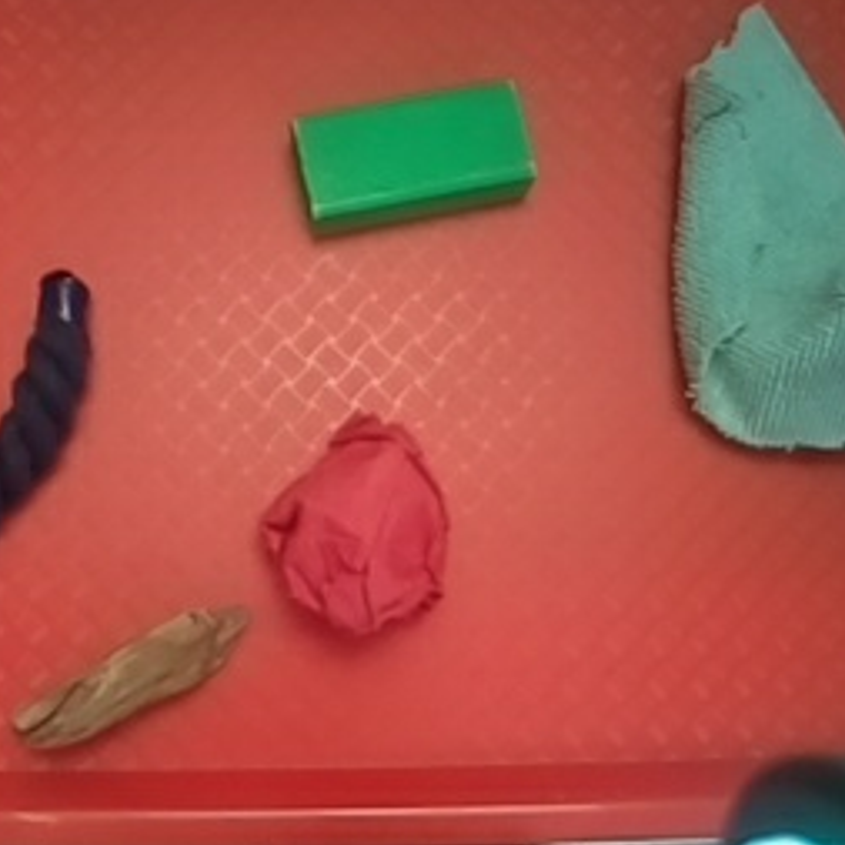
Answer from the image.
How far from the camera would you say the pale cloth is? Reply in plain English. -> Depth: 0.290 meters.
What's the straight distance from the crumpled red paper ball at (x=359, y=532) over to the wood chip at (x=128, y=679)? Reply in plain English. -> That's roughly 0.069 meters.
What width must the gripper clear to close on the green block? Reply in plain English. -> About 0.031 meters, judging by the image.
